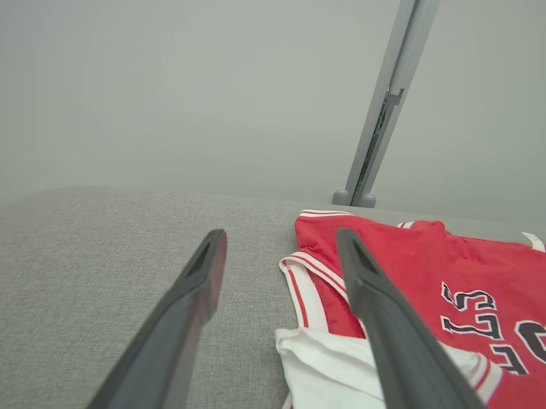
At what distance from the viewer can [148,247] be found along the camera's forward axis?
0.279 meters

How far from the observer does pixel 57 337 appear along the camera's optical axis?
0.625ft

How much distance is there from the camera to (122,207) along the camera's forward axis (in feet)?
1.134

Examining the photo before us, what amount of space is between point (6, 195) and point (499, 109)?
125.3cm

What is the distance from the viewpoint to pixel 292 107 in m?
0.636

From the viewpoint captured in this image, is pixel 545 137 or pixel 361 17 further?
pixel 545 137

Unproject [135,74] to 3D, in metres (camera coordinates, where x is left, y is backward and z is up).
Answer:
(0.287, -0.600, 0.272)

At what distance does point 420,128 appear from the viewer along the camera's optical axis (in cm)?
65.1

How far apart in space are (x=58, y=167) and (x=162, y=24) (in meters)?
0.433

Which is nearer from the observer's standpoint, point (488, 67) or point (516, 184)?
point (488, 67)

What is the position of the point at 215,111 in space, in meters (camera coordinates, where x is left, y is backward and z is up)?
(0.127, -0.640, 0.208)

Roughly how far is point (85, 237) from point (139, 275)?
9.0cm

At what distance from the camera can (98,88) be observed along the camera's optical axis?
2.010 ft

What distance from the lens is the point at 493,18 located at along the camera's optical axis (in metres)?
0.531

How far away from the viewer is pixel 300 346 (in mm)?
176

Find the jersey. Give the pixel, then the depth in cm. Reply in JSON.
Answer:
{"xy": [470, 284], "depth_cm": 26.3}

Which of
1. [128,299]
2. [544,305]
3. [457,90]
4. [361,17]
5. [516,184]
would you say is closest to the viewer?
[128,299]

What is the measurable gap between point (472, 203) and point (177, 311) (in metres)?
0.897
